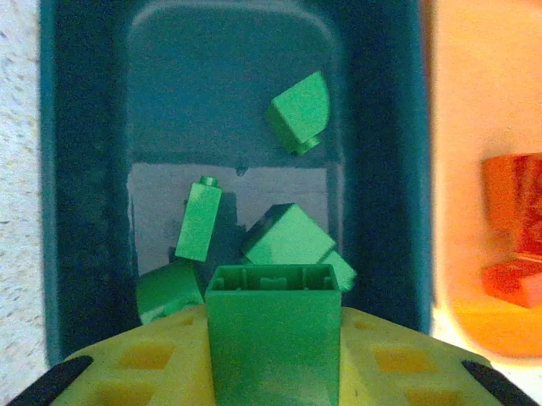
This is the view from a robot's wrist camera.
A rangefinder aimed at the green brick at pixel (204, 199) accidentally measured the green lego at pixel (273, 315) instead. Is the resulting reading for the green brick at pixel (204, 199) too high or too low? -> too low
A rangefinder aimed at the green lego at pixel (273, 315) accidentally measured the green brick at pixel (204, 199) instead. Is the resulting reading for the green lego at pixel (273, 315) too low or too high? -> too high
